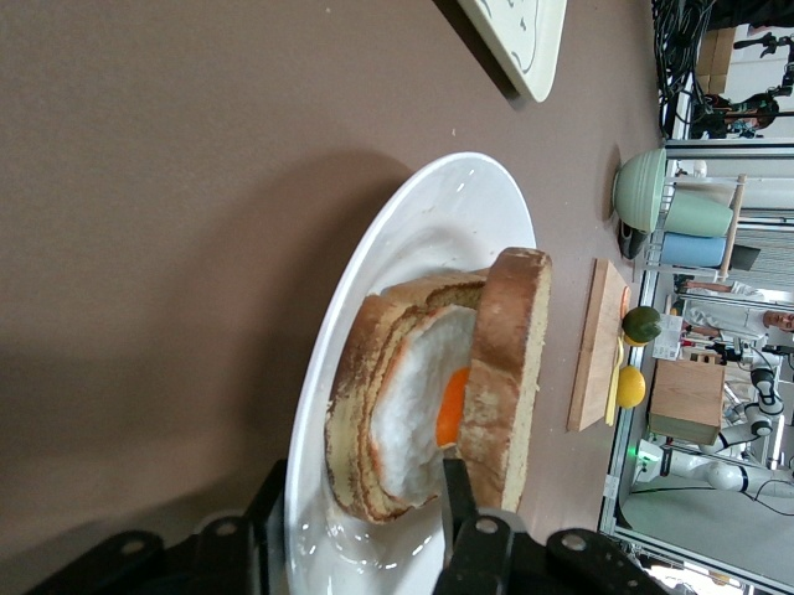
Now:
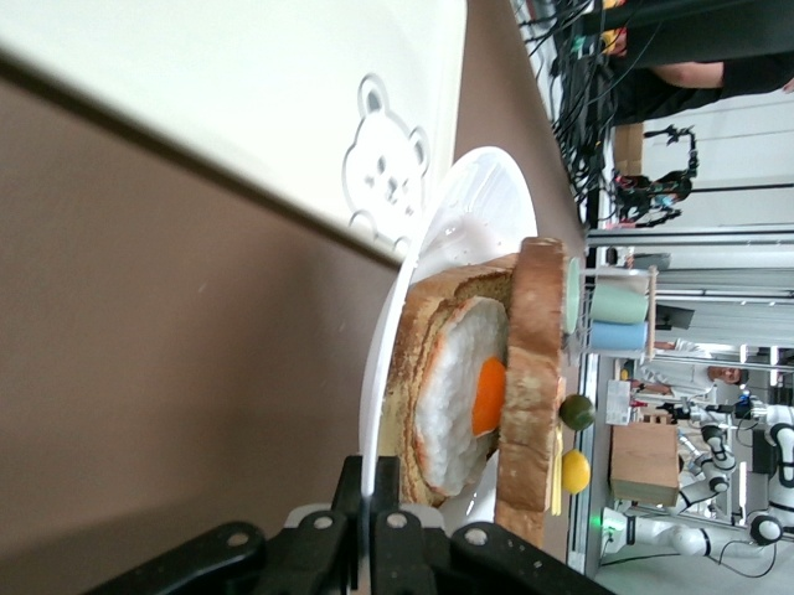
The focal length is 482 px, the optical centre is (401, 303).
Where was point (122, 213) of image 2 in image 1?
out of view
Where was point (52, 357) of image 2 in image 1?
[174, 20]
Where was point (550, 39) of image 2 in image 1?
out of view
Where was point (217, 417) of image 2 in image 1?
[334, 180]
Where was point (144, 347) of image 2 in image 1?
[267, 57]
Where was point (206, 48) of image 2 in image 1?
out of view
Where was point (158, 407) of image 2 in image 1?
[279, 139]
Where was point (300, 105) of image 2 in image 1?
out of view
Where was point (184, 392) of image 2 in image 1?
[304, 133]
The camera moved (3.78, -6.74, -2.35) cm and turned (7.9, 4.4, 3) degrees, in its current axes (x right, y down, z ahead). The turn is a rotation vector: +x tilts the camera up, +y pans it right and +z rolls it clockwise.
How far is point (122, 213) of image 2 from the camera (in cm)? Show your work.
Same point in image 1: out of view, so can't triangulate
Depth by eye: about 16.4 cm
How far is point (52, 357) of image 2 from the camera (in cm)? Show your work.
Same point in image 1: (174, 20)
Lens distortion: small
Corrected for the turn = (174, 20) rotated by (-7.9, -4.4, -3) degrees = (132, 107)
Shift in y = 107 - 357 = -250 px
Pixels from centre = 107 - 303 = -196 px
Depth = (focal length * move down - pixels from centre * move ahead) / shift = (482 * (-6.74) - (-196) * (-2.35)) / (-250) = (-3248.68 - 460.6) / (-250) = -3709.28 / (-250) = 14.8 cm
